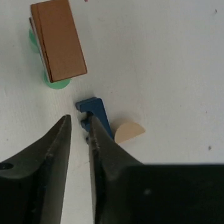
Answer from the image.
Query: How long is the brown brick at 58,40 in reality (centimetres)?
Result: Judging from the image, the brown brick at 58,40 is about 5.9 centimeters long.
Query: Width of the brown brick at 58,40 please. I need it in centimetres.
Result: To grasp the brown brick at 58,40, the gripper must open about 3.0 centimeters.
